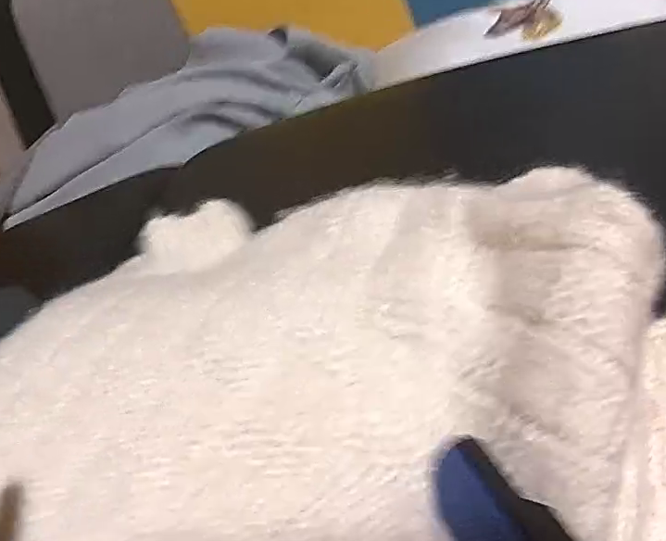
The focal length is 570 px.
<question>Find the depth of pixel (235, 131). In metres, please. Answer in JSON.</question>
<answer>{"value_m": 0.763}</answer>
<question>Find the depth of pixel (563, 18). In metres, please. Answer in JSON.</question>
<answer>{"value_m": 0.610}</answer>
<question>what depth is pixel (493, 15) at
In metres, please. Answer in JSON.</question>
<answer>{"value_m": 0.680}</answer>
